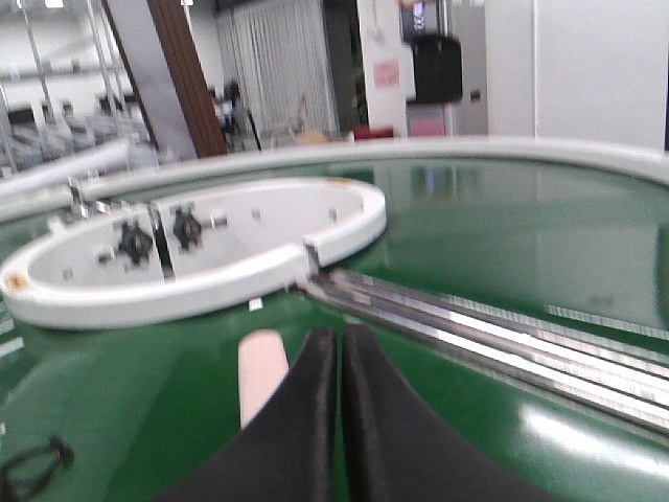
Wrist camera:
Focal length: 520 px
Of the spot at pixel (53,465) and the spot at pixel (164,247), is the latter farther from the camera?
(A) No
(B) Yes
B
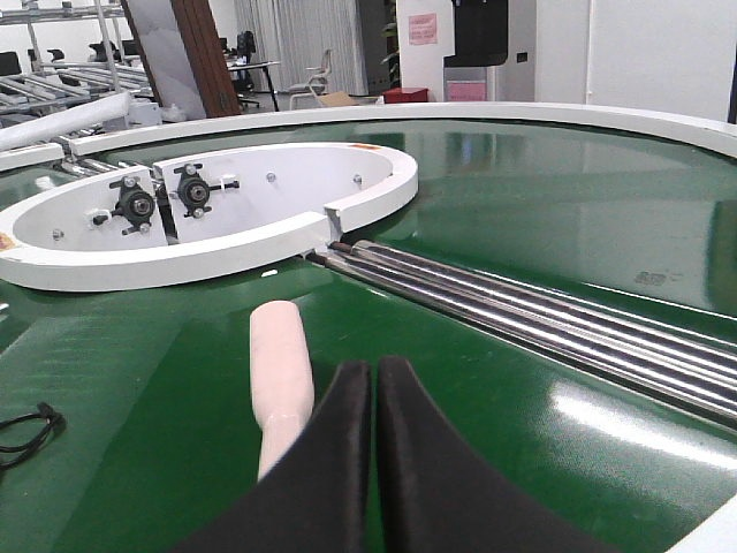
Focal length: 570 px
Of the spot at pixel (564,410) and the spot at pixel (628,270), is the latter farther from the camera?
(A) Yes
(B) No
A
